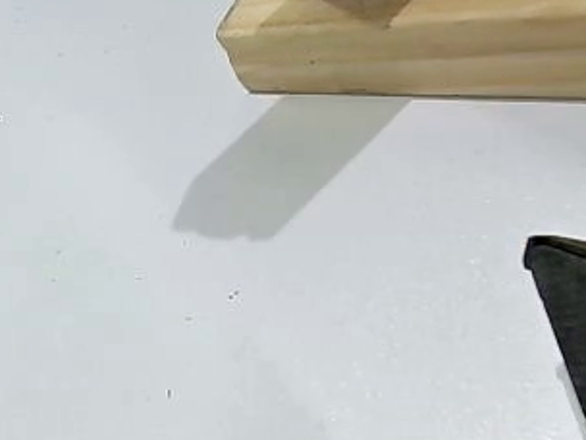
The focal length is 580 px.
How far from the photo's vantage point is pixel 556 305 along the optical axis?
0.088 m

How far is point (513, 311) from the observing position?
0.126 meters

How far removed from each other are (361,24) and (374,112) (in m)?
0.028

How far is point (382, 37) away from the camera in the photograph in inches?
6.25

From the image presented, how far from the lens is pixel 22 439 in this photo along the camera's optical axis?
17.1cm

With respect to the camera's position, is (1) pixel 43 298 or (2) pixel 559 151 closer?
(2) pixel 559 151

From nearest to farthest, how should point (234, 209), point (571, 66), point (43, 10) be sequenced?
1. point (571, 66)
2. point (234, 209)
3. point (43, 10)

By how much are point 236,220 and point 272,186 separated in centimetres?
1.6

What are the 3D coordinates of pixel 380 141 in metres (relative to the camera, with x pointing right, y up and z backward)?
(0.025, 0.023, -0.172)

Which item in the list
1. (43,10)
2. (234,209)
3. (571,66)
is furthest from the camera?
(43,10)

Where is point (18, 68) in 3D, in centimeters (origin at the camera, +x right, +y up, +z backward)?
(-14.9, 8.2, -32.0)

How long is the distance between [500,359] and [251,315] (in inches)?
2.63

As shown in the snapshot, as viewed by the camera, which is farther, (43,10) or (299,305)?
(43,10)

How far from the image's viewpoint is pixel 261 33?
184 mm

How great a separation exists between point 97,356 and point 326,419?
0.081m

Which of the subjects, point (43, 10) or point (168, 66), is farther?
point (43, 10)

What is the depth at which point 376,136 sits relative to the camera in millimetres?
173

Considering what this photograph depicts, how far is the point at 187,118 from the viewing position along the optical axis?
0.225 m

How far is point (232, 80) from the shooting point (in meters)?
0.223

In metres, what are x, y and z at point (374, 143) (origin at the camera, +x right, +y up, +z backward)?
(0.024, 0.022, -0.172)

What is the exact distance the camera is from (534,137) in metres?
0.147

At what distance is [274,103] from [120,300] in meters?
0.084

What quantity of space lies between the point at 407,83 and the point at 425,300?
66 mm
